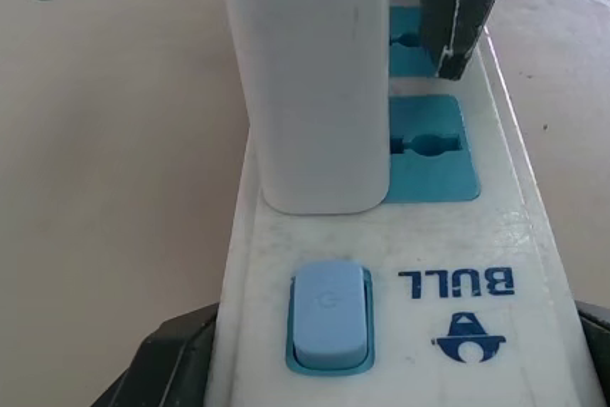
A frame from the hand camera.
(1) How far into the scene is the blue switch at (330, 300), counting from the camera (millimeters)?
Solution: approx. 86mm
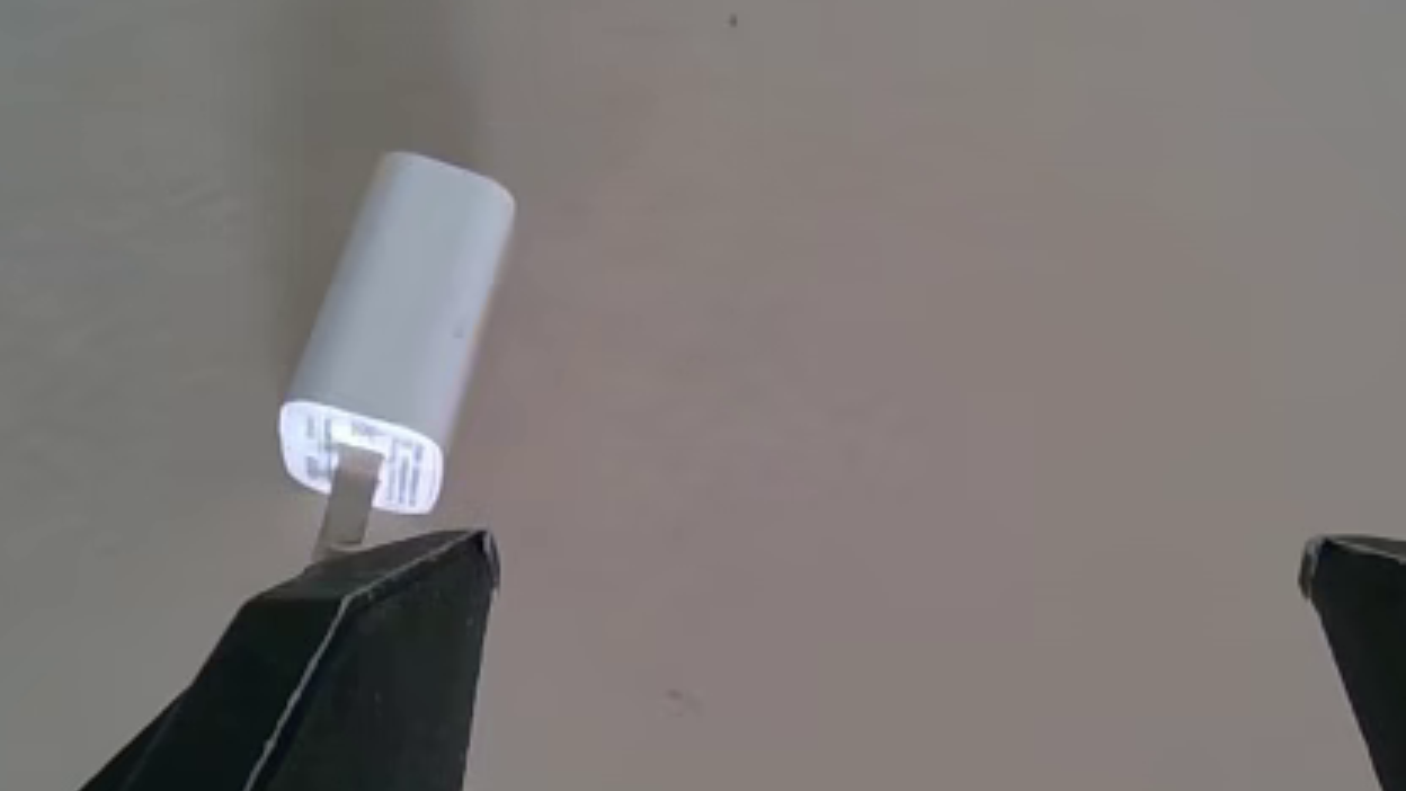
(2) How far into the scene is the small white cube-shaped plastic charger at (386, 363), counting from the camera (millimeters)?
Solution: approx. 199mm
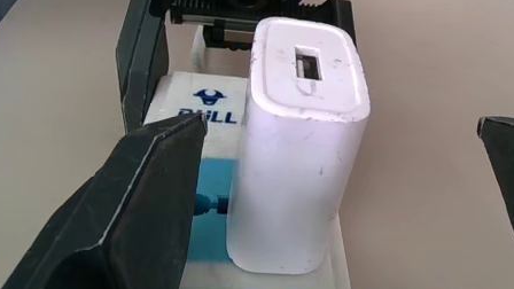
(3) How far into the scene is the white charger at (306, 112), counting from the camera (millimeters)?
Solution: approx. 90mm
